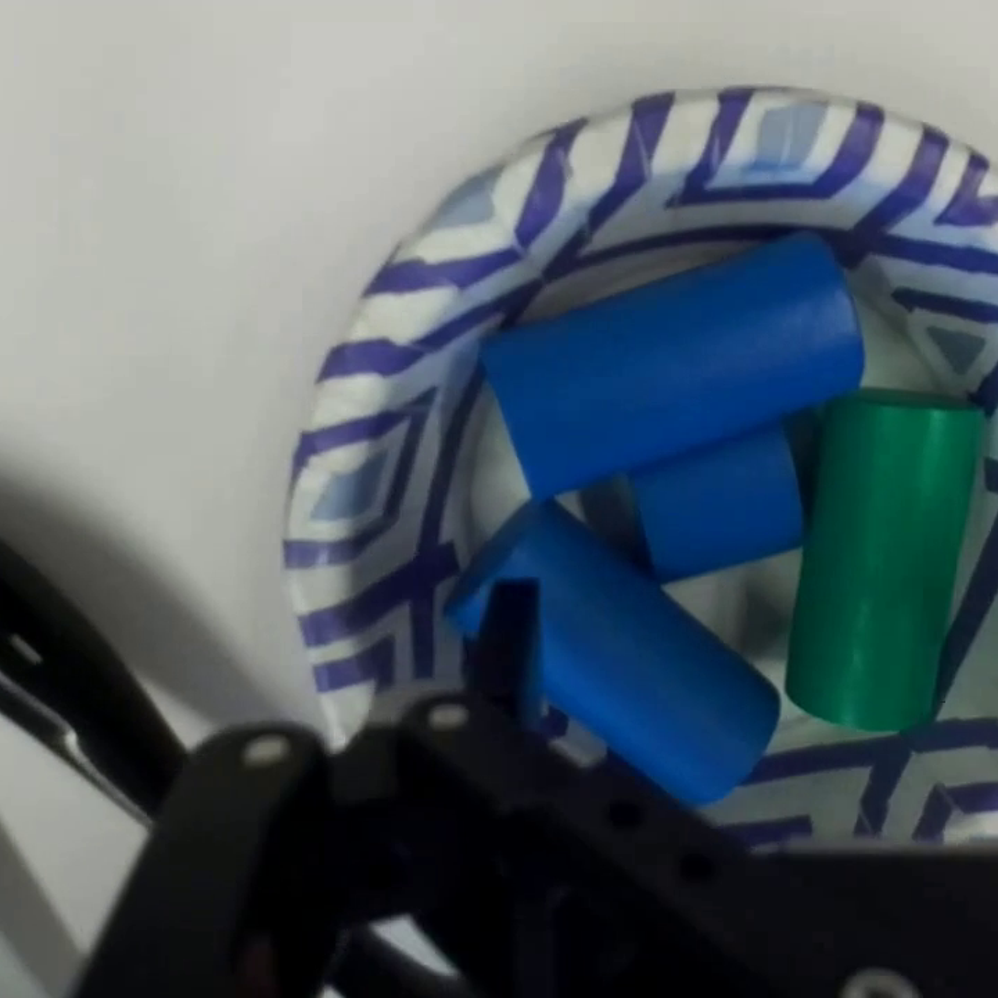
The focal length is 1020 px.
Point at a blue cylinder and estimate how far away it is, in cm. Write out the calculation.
Location: (632, 659)
Endpoints: (484, 549), (756, 761)
Size in pixels = sqrt((756 - 484)^2 + (761 - 549)^2) = 345 px
True size: about 6.3 cm
Depth = focal length * true size / size in pixels = 1020 * 6.3 / 345 = 18.6 cm
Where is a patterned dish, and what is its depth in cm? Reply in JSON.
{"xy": [790, 146], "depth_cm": 15.5}
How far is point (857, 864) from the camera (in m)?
0.094
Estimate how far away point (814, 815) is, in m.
0.202
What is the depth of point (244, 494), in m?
0.195
